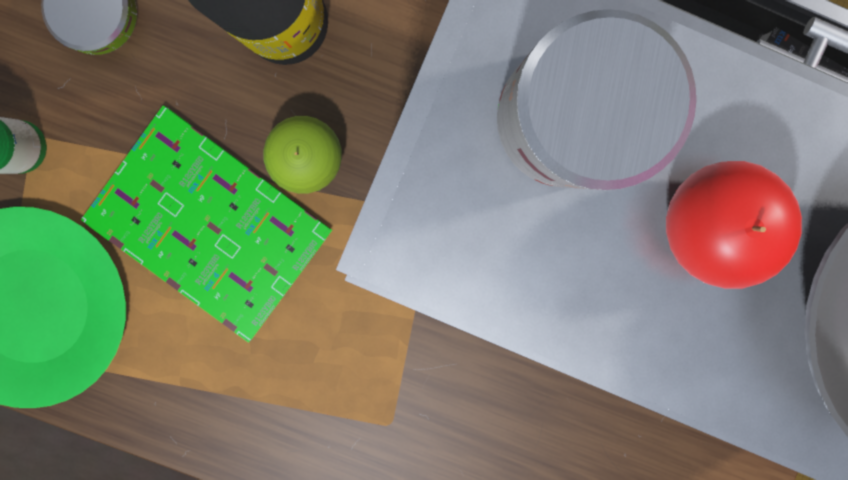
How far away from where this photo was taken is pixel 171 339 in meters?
0.890

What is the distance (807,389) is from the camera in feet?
1.537

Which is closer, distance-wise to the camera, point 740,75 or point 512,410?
point 740,75

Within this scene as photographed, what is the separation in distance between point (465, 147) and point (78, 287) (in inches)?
22.70

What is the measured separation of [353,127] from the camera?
2.866 ft

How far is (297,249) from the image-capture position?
0.873m

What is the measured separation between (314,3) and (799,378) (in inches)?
20.04

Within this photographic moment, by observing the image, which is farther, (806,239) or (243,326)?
(243,326)

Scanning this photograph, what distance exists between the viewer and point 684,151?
1.506ft

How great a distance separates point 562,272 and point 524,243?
0.026m

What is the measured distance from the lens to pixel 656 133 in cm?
34.9

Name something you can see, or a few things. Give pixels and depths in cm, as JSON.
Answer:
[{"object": "book", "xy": [206, 224], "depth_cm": 87.1}]

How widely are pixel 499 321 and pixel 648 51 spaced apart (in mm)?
177

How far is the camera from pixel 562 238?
1.518 ft

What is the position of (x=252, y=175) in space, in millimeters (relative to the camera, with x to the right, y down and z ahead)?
(-174, -66, 867)

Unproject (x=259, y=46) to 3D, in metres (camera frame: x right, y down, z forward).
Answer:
(-0.144, -0.170, 0.748)

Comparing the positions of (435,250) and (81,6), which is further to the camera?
(81,6)

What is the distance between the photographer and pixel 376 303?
2.908 ft
